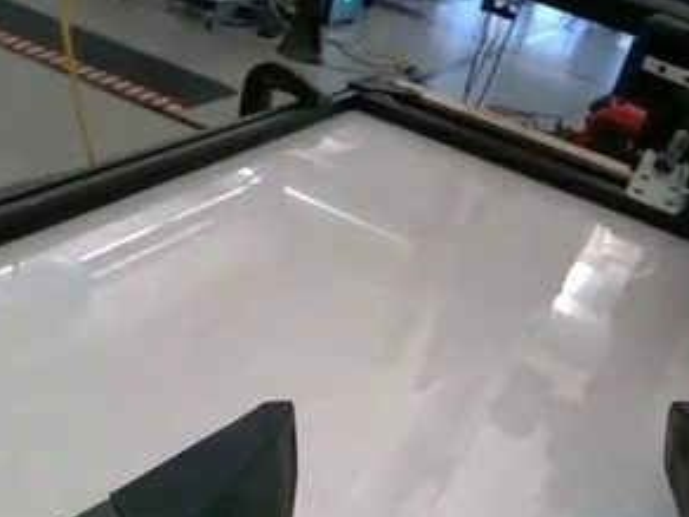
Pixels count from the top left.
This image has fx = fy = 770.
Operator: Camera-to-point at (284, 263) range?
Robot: Roughly 18.8 inches.
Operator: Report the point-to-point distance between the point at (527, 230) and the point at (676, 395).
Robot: Roughly 8.3 inches in a straight line.
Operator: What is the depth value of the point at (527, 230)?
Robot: The point at (527, 230) sits about 24.1 inches away.
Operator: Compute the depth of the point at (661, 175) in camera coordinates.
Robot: Depth: 29.0 inches.
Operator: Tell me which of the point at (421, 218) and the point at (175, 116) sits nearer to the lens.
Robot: It's the point at (421, 218).
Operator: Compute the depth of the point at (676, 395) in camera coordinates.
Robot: 17.2 inches or so.
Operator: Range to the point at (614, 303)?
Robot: Approximately 20.9 inches.
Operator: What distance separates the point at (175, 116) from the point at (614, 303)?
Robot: Roughly 110.2 inches in a straight line.
